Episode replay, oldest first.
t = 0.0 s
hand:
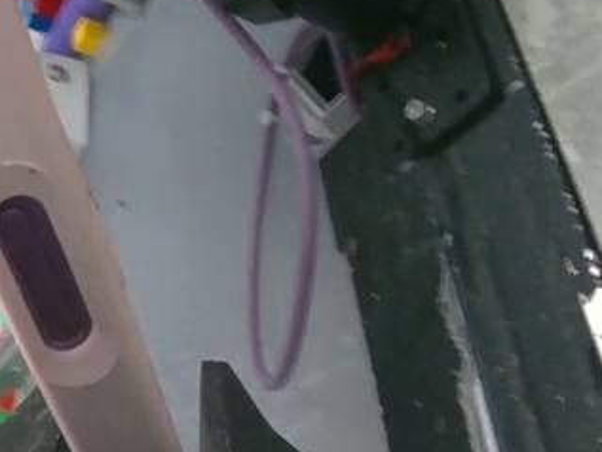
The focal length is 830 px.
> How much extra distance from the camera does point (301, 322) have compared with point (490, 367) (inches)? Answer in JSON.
{"estimate_in": 3.9}
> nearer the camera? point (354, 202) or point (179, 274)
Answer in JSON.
{"estimate": "point (354, 202)"}
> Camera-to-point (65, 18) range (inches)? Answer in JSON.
{"estimate_in": 32.9}
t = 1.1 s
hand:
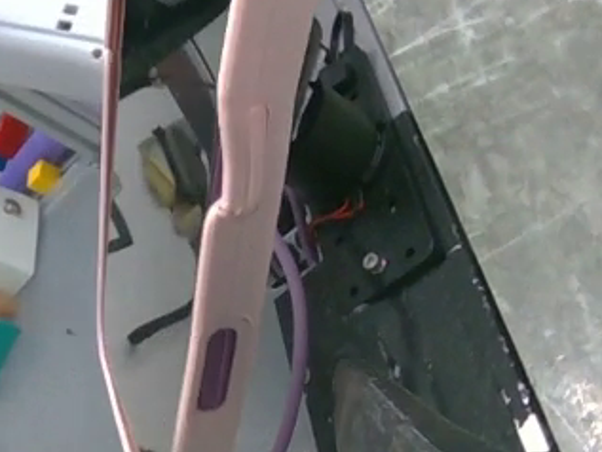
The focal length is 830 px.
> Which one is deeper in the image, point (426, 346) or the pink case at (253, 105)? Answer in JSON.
{"estimate": "point (426, 346)"}
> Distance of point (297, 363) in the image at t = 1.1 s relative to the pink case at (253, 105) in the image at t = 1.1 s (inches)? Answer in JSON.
{"estimate_in": 14.5}
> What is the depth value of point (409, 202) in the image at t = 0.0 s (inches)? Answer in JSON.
{"estimate_in": 16.1}
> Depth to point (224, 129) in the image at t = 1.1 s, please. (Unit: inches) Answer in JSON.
{"estimate_in": 4.9}
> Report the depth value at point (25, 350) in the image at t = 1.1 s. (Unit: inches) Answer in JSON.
{"estimate_in": 29.6}
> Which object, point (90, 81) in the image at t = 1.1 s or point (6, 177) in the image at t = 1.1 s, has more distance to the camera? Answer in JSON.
{"estimate": "point (6, 177) in the image at t = 1.1 s"}
